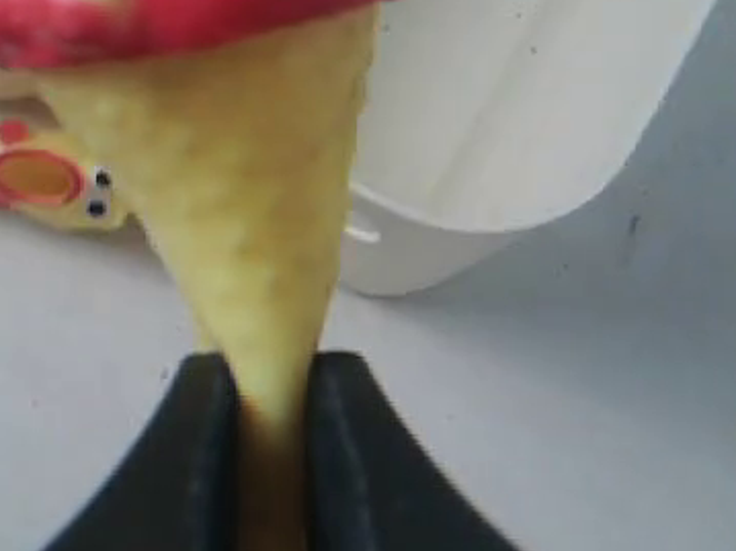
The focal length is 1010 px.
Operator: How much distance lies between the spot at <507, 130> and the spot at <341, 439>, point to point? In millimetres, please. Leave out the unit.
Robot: 354
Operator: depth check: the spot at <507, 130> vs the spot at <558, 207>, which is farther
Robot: spot at <507, 130>
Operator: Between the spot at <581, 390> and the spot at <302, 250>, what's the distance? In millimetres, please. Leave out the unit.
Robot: 342
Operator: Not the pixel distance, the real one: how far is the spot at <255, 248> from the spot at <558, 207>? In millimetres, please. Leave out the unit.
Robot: 201
